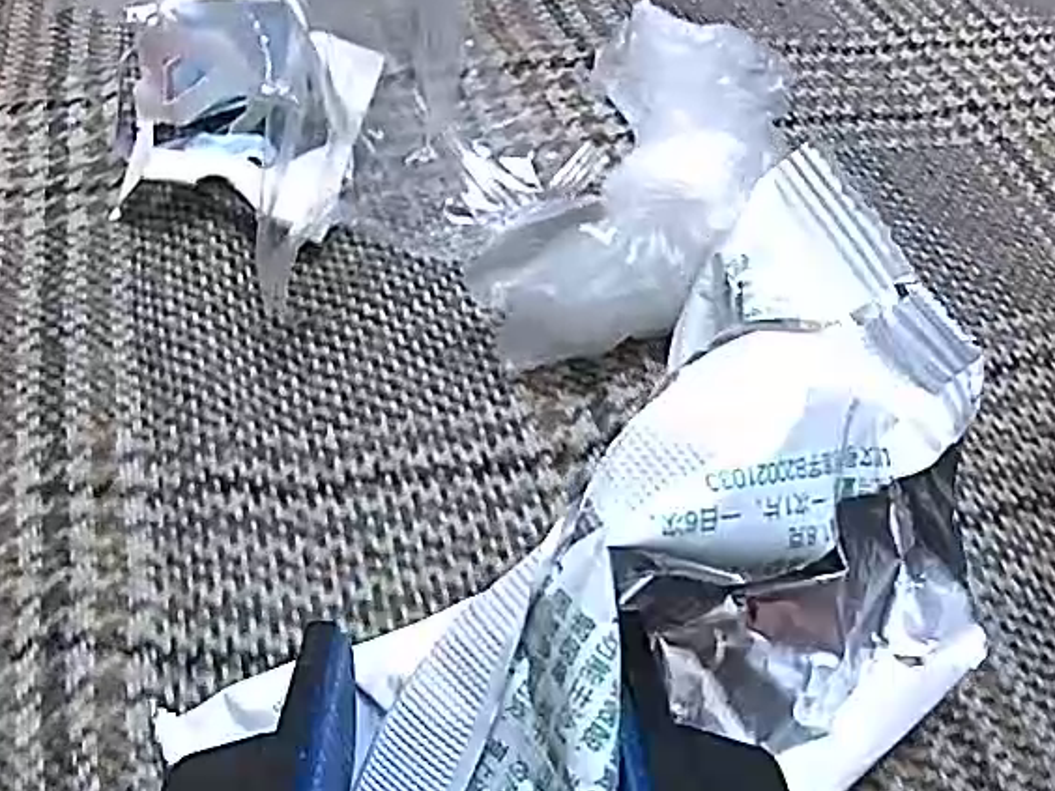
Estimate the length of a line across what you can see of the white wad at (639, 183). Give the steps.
Real size ~ 6.6 cm
Opposite edges: (513, 365), (744, 32)
Size in the image = sqrt((744 - 513)**2 + (365 - 32)**2) = 405 px
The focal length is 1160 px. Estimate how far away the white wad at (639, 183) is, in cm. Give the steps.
Depth = focal length * real size / size in the image = 1160 * 6.6 / 405 = 18.9 cm
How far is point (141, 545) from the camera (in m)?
0.162
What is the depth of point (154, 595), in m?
0.156
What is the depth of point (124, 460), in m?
0.172
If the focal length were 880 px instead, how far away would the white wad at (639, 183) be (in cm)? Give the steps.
Depth = focal length * real size / size in the image = 880 * 6.6 / 405 = 14.3 cm
